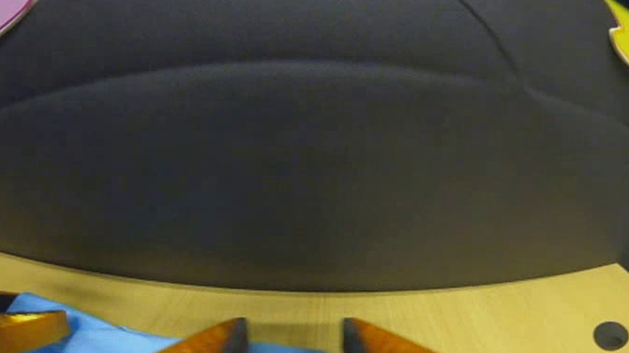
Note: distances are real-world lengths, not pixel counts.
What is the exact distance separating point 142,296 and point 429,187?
305 millimetres

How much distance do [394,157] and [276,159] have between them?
7.8cm

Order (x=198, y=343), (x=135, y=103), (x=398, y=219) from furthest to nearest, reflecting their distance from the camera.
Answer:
(x=398, y=219) > (x=135, y=103) > (x=198, y=343)

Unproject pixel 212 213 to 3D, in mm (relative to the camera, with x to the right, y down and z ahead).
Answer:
(-80, 32, 211)

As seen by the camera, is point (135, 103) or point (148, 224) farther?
point (148, 224)

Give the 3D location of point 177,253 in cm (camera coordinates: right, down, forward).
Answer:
(-12.9, 7.9, 23.6)

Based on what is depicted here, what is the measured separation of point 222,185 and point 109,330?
0.201 meters

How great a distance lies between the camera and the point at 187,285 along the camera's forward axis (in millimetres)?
266

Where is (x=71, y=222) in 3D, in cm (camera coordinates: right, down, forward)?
(-25.8, 4.1, 21.2)

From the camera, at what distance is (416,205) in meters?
0.208

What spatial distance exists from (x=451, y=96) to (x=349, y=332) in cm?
17.3

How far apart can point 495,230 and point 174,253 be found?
0.309m

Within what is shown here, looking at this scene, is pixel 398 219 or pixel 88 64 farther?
pixel 398 219

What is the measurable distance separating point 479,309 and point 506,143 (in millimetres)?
187

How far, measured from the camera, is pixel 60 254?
24.3 centimetres

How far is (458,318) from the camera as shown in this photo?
212 mm

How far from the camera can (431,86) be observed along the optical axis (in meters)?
0.158

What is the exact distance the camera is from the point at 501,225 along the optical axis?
0.220m

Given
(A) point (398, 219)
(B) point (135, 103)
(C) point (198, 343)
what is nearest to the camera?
(C) point (198, 343)

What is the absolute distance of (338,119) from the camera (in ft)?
0.562

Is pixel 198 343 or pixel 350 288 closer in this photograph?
pixel 198 343

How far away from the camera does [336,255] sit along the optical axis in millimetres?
238

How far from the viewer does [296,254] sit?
236mm
